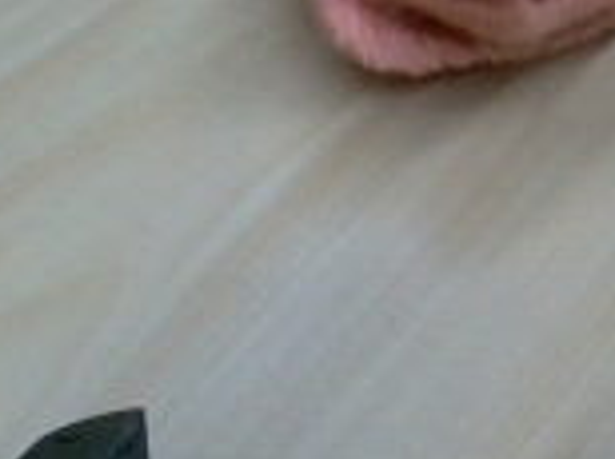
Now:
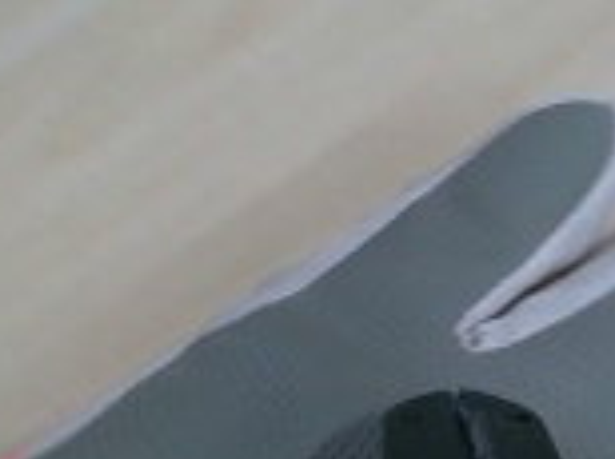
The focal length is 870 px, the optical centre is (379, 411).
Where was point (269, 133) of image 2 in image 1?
out of view
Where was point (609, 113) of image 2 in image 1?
out of view
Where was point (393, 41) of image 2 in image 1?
out of view
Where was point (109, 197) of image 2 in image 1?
out of view
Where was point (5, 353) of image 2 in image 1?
out of view
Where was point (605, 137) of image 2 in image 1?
out of view
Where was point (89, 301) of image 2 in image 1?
out of view
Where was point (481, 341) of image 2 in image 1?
out of view
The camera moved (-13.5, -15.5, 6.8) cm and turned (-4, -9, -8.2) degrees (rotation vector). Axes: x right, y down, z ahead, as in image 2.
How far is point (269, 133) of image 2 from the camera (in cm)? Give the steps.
In image 1: out of view, so can't triangulate
Depth ≈ 17.0 cm
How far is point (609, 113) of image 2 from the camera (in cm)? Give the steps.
In image 1: out of view, so can't triangulate
Depth ≈ 15.3 cm
